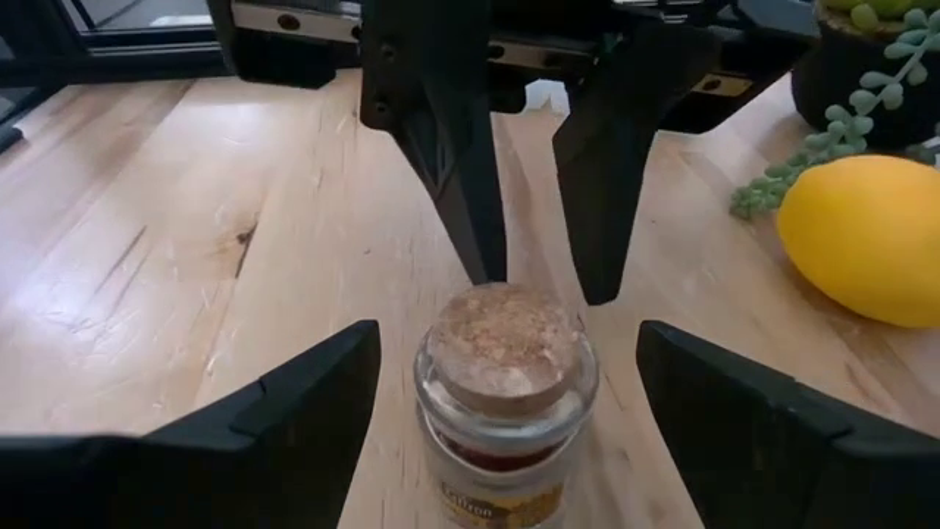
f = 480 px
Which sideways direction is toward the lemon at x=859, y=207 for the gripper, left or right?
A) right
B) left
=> A
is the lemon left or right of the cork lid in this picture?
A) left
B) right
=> B
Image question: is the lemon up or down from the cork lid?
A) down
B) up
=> B
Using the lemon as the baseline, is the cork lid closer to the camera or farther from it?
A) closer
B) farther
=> A
